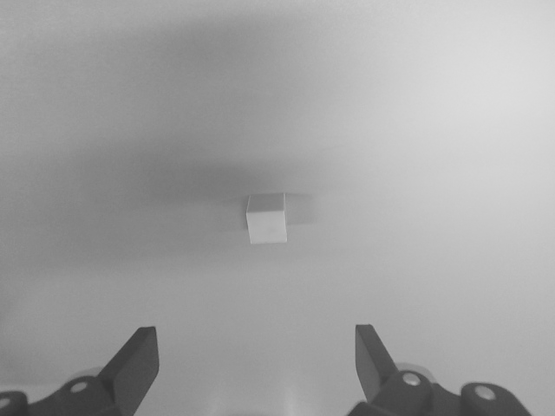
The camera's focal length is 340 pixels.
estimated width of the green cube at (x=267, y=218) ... 0.039 m
